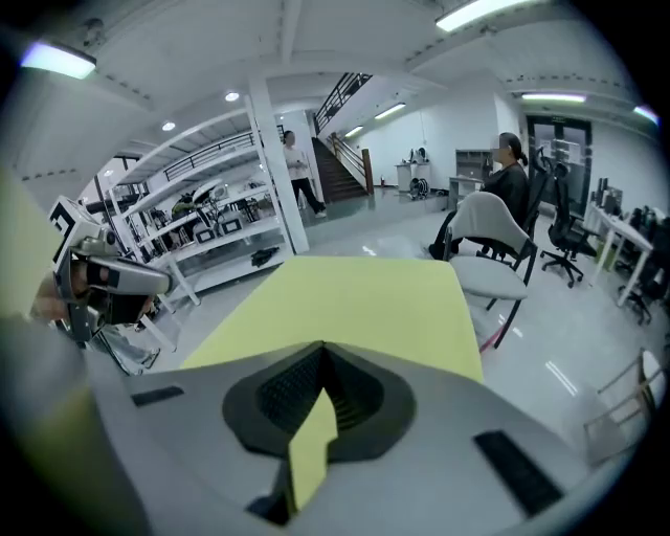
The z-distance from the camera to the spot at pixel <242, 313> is 435 millimetres.
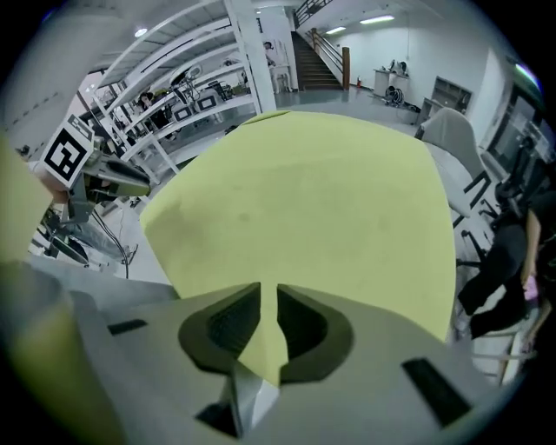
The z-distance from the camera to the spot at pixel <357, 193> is 175 millimetres.
